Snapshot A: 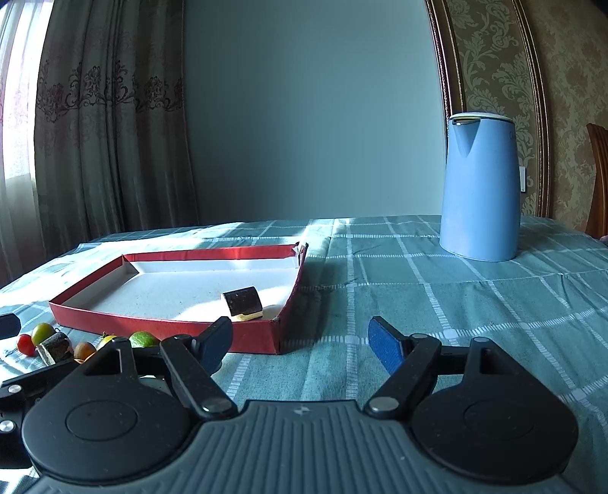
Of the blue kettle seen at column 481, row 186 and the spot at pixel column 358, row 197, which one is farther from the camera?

The spot at pixel column 358, row 197.

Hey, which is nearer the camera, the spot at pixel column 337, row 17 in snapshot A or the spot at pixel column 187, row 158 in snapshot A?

The spot at pixel column 337, row 17 in snapshot A.

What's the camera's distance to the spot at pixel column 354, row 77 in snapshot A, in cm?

97.7 centimeters.

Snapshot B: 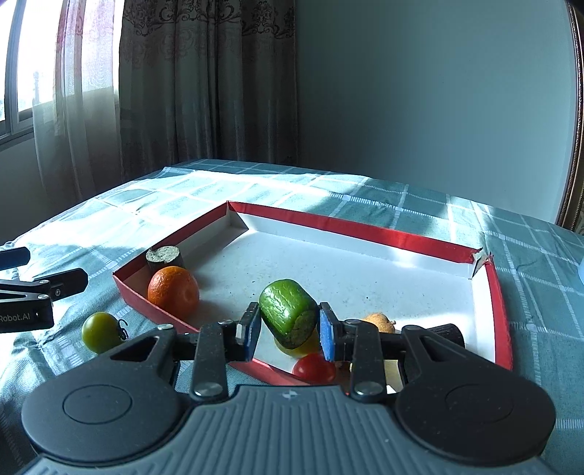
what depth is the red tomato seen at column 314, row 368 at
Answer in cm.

14.8 centimeters.

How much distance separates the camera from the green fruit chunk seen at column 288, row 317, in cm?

12.8 centimeters.

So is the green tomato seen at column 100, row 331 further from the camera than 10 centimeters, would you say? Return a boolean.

True

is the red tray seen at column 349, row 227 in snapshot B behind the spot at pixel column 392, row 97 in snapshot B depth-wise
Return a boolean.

False

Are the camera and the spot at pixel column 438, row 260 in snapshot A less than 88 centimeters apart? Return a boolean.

True

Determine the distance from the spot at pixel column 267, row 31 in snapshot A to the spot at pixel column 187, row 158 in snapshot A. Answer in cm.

77.8 centimeters.

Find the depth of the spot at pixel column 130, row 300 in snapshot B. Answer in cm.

21.0 centimeters.

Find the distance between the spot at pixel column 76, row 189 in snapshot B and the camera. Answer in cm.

69.0 centimeters.

